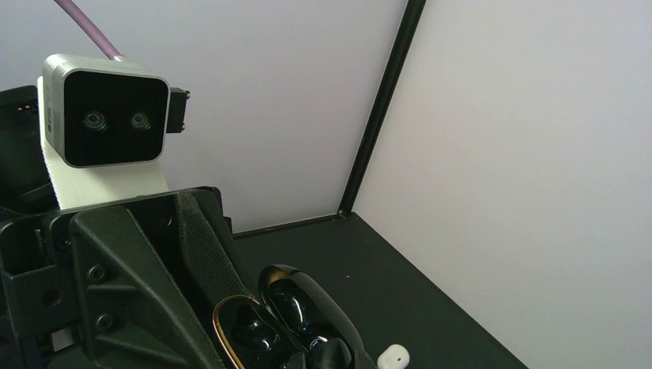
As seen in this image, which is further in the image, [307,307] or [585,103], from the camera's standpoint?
[585,103]

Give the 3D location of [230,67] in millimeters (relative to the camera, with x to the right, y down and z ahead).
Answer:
(-171, -221, 618)

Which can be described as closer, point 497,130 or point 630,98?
point 630,98

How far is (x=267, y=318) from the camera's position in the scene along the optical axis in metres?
0.130

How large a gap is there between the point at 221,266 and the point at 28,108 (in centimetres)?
14.6

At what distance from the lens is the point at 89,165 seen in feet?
0.459

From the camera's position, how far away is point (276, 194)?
855 millimetres

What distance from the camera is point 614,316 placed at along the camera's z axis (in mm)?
542

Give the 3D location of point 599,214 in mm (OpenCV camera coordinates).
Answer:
(459, 48, 545)

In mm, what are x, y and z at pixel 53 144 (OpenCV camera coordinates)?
(-112, -17, 137)

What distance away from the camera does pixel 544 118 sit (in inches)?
23.37

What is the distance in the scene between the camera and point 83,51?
1.572ft

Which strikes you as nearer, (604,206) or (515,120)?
(604,206)

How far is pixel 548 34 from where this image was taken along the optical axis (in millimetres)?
579

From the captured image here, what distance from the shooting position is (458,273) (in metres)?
0.756

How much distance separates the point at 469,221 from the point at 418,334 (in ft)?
0.862

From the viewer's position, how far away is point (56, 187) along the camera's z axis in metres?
0.150

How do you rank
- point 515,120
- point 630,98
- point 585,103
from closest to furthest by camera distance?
point 630,98 → point 585,103 → point 515,120

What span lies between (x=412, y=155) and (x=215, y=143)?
469 millimetres

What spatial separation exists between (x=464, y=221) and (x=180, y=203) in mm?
695

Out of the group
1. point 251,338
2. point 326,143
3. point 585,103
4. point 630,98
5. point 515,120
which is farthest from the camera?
point 326,143

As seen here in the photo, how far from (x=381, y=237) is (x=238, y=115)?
19.52 inches

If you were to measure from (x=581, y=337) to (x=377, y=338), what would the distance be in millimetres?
358
